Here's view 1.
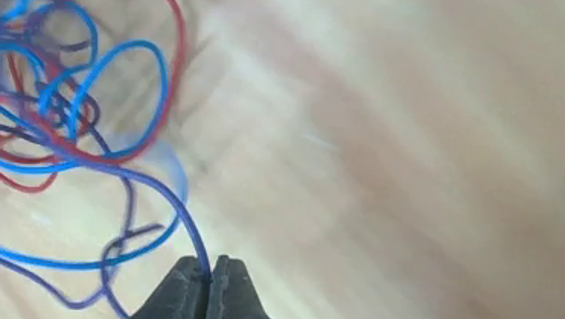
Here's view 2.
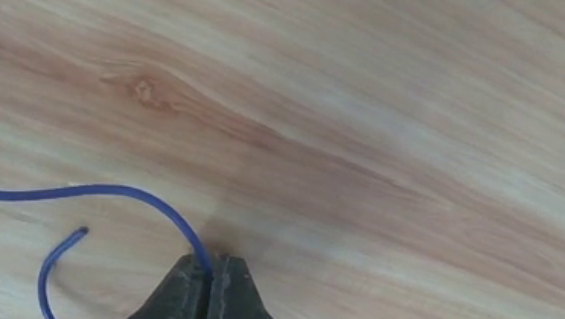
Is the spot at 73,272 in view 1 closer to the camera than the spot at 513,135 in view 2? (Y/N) N.
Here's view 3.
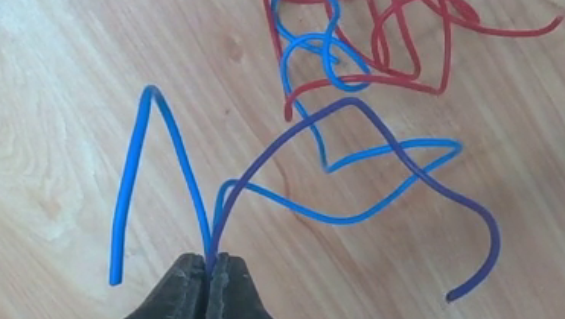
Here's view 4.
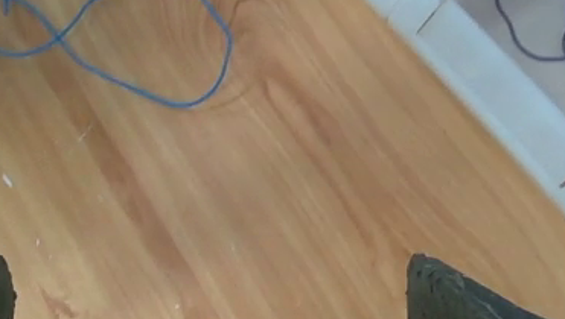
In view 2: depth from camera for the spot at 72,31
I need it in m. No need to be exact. About 0.12 metres.
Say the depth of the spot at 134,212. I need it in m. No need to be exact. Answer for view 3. About 0.24 metres.
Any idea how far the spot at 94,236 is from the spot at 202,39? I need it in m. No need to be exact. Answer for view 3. About 0.08 metres.
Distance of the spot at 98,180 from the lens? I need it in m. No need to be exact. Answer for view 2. About 0.13 metres.
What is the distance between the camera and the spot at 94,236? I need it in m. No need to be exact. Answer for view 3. About 0.24 metres.
